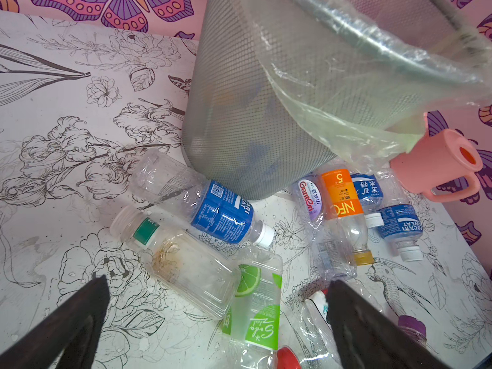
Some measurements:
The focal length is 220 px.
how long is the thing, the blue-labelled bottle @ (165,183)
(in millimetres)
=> ~229 millimetres
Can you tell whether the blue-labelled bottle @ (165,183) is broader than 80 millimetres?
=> No
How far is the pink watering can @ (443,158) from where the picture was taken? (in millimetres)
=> ~463 millimetres
